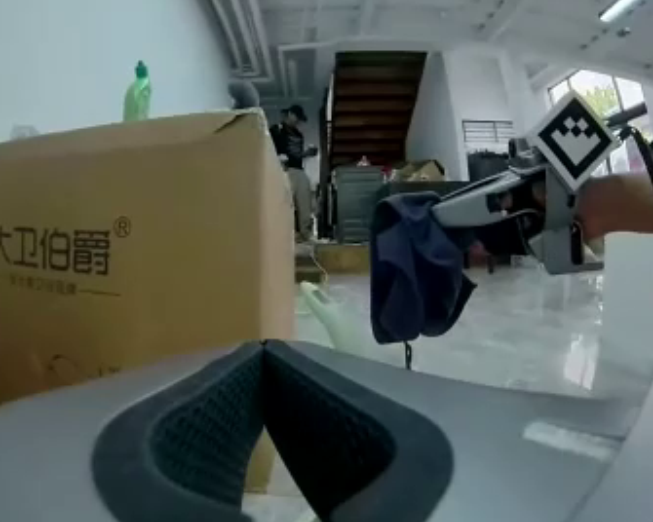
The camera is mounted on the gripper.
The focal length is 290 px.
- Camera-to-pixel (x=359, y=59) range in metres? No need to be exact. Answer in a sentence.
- The camera's distance to pixel (x=359, y=59) comes out to 3.4m.
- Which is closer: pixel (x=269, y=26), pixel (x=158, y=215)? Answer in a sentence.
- In the comparison between pixel (x=269, y=26) and pixel (x=158, y=215), the closer to the camera is pixel (x=158, y=215).
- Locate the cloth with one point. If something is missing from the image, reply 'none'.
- (x=416, y=263)
